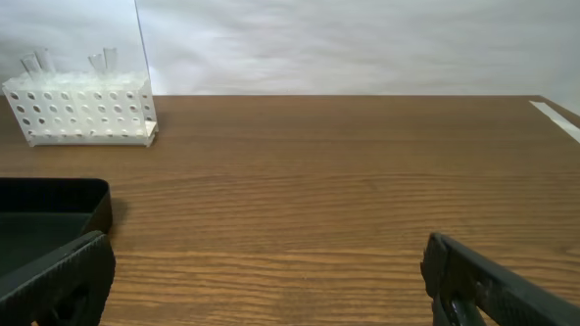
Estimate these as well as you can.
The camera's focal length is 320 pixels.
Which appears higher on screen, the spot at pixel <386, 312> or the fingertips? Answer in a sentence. The fingertips are higher in the camera image.
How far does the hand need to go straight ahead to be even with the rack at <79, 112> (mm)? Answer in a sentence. Along the tool axis, the rack at <79, 112> sits beyond the tool tip by 342mm.
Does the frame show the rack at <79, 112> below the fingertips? No.
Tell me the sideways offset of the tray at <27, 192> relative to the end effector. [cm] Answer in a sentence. Relative to the jaws, the side-to-side position of the tray at <27, 192> is 25.7cm left.
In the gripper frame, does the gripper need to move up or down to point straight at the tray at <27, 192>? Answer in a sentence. For pointing at the tray at <27, 192>, the required vertical shift in the gripper's frame is down.
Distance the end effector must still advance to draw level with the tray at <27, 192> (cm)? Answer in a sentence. The approach-axis offset between the TCP and the tray at <27, 192> is 20.0cm.
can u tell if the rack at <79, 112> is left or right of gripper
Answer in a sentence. Relative to the gripper, the rack at <79, 112> is on the left.
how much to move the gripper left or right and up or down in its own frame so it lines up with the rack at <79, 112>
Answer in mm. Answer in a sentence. To line the gripper up with the rack at <79, 112> in its own frame, it should move 268mm left and 86mm down.
